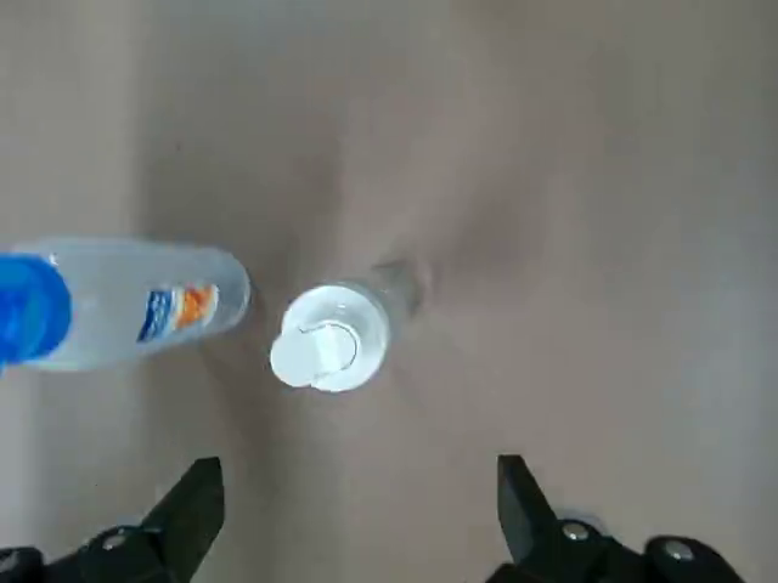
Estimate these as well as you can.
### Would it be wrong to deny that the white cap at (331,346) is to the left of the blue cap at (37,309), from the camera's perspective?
no

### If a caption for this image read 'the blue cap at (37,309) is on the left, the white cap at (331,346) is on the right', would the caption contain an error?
no

